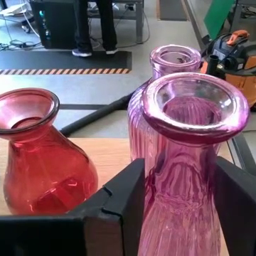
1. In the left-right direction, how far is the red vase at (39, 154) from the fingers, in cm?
Left: 8.8 centimetres.
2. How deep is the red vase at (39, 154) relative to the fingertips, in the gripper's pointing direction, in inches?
About 1.5 inches.
